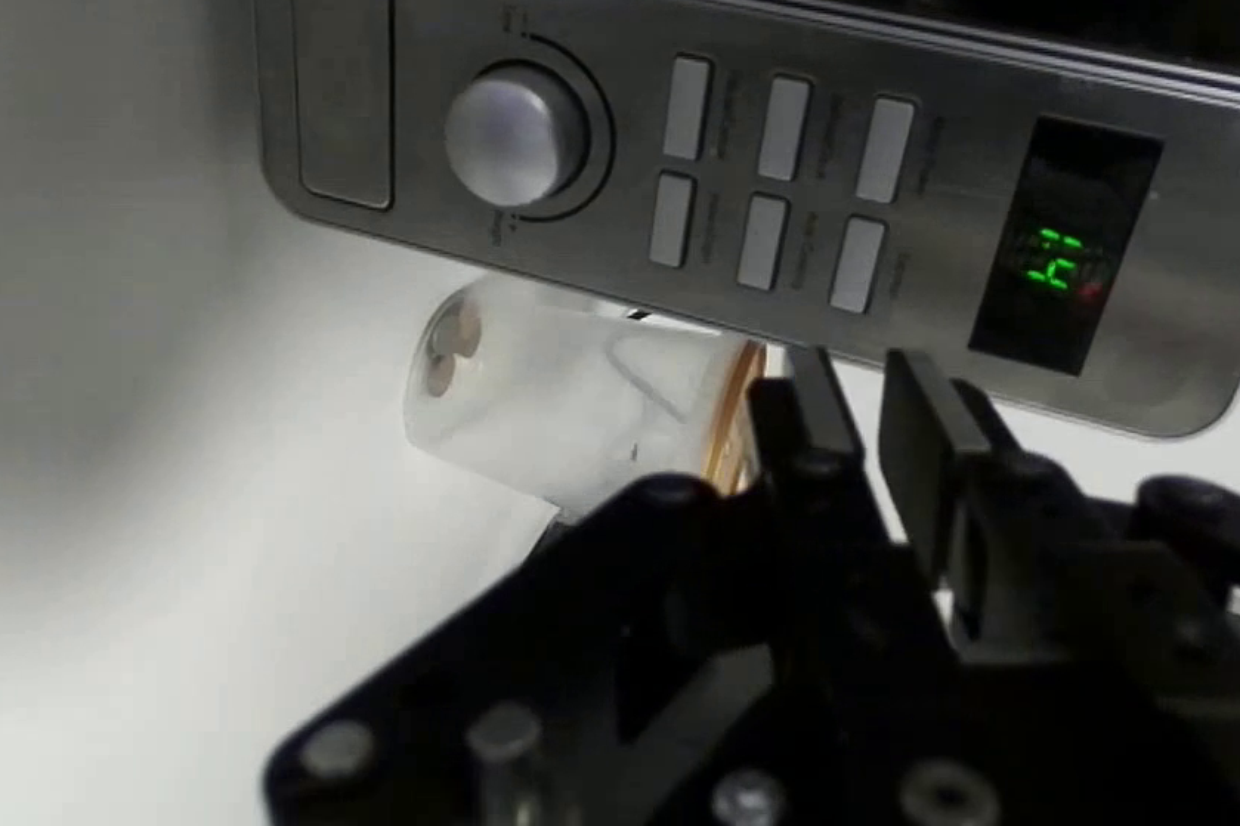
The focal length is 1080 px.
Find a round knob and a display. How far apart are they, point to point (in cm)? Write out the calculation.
Round knob: pixel (516, 114), depth ≈ 23.8 cm
Display: pixel (1087, 170), depth ≈ 21.1 cm
Gap across the image ≈ 11.6 cm
Depth gap = 23.8 - 21.1 = 2.7 cm
Distance = sqrt(gap across the image^2 + depth gap^2) = sqrt(11.6^2 + 2.7^2) = 11.9 cm
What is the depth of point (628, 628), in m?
0.101
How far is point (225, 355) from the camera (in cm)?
31.0
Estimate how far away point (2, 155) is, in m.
0.219
